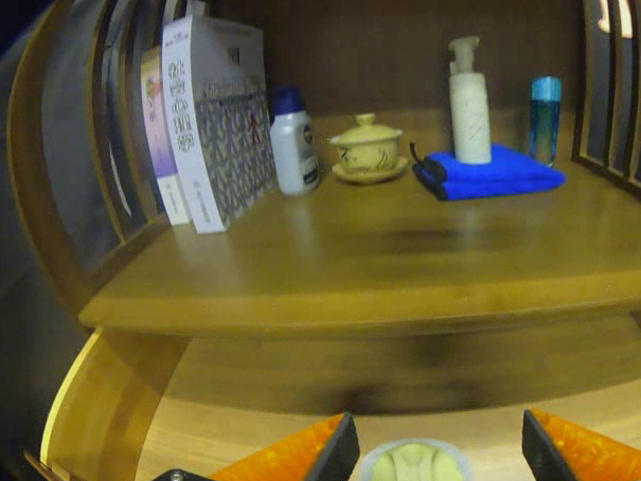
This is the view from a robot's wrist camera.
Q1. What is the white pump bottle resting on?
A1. A folded blue cloth

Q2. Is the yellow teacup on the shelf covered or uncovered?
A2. The yellow teacup is covered with its lid.

Q3. Is the camera more than 0.7 metres away from the point located at (224, 397)?
A3. No.

Q4. What's the camera depth reading for the point at (518, 372)? No need to be exact.
A4. 0.23 metres.

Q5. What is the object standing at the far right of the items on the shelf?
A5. A blue-green bottle

Q6. For this image, is the point located at (404, 302) less than 0.09 metres away from the camera?
A6. No.

